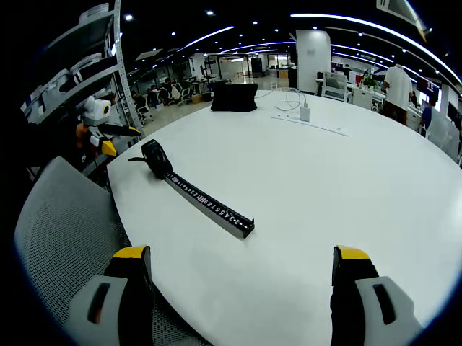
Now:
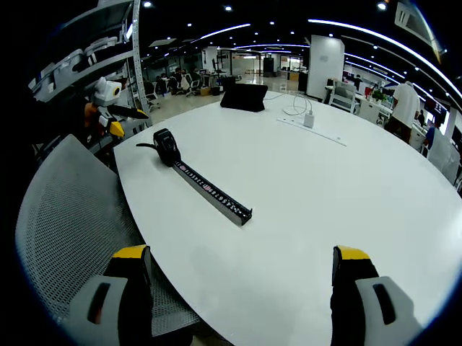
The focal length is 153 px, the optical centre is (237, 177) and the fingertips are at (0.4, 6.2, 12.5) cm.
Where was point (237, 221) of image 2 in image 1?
[238, 234]
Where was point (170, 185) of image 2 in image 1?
[164, 199]
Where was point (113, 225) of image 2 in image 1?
[108, 245]
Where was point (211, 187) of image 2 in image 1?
[206, 197]
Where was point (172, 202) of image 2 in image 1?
[166, 217]
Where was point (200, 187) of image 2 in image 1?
[194, 199]
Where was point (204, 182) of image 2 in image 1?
[198, 192]
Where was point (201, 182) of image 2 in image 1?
[194, 193]
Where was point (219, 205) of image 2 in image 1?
[217, 218]
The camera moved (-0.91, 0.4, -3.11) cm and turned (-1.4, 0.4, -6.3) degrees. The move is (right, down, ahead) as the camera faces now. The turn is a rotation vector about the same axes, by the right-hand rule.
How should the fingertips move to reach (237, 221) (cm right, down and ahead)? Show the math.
Same point in image 1: (238, 234)
Lens distortion: small
Without the rotation = (238, 234) rotated by (1.4, -0.4, 6.3) degrees = (231, 230)
Shift in y = 230 - 221 = 9 px, too small to triangulate
Estimated depth: about 24.4 cm
Right of the camera: about 0.1 cm
Down from the camera: about 7.2 cm
From the fingertips = (right, down, depth) - fingertips = (0.1, 7.2, 24.4) - (0.4, 6.2, 12.5) = (-0.3, 1.0, 11.9) cm
If I closed now, would that point be between the fingertips? no
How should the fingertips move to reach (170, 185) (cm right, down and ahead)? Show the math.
Same point in image 1: (164, 199)
Lens distortion: too large to triangulate
Estimated depth: about 31.6 cm
Right of the camera: about -14.6 cm
Down from the camera: about 1.8 cm
From the fingertips = (right, down, depth) - fingertips = (-14.6, 1.8, 31.6) - (0.4, 6.2, 12.5) = (-15.0, -4.4, 19.1) cm
If I closed now, would that point be between the fingertips? no
